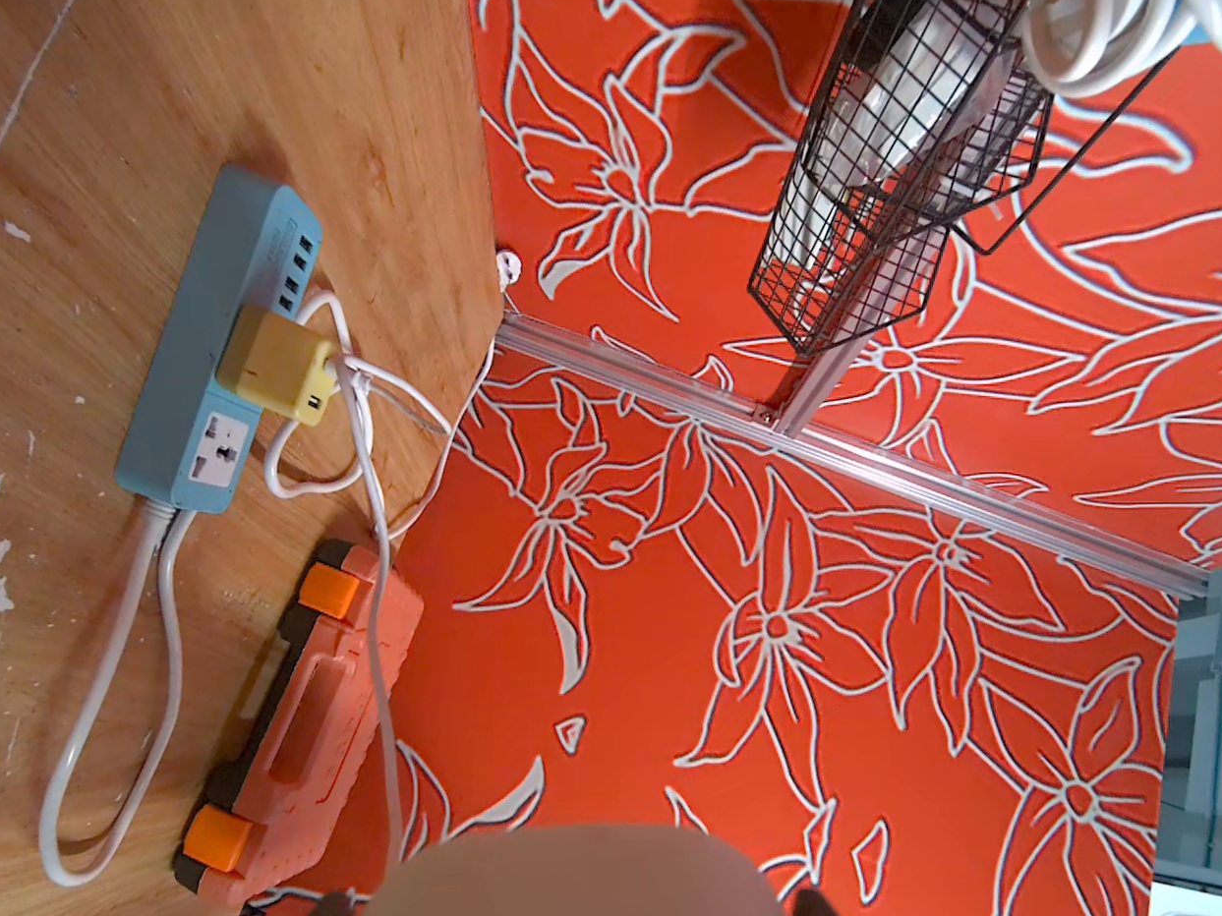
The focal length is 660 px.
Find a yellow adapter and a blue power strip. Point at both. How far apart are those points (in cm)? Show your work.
Yellow adapter: pixel (272, 371), depth ≈ 31.6 cm
Blue power strip: pixel (259, 232), depth ≈ 31.9 cm
Offset across the image ≈ 6.4 cm
Depth offset = 31.9 − 31.6 = 0.3 cm
Straight-line distance = √(offset across the image² + depth offset²) = √(6.4² + 0.3²) = 6.4 cm
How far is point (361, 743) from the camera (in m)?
0.662
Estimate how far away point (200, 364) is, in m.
0.318
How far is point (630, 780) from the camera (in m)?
0.784
